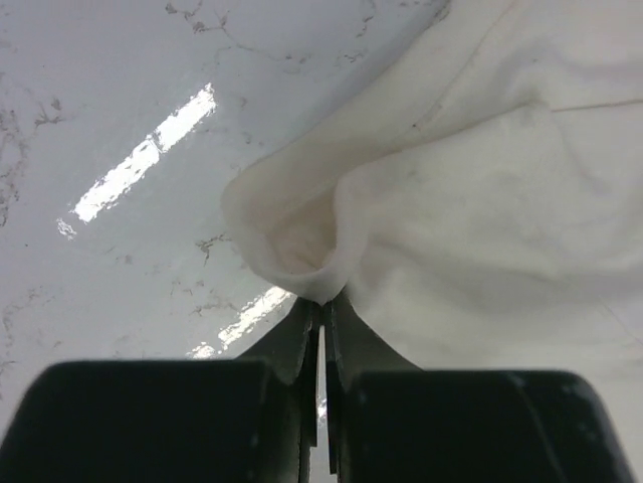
Can you tell how far the spot at pixel x=216, y=172 is from the camera in metres? Digits only. 0.152
For the spot at pixel x=359, y=293 and the spot at pixel x=374, y=438, whose distance to the camera is larger? spot at pixel x=359, y=293
Out of the spot at pixel x=211, y=155 and the spot at pixel x=245, y=311, which one is the farther away? spot at pixel x=245, y=311
Tell me how far into the scene the spot at pixel x=566, y=145 sits, measured from the camera. [metres] Digits only. 0.164
Distance of the spot at pixel x=440, y=192 from the lens in metres? Digits only. 0.162
How far is it from the spot at pixel x=374, y=438 over to the spot at pixel x=566, y=145 in metres? Digits only. 0.174
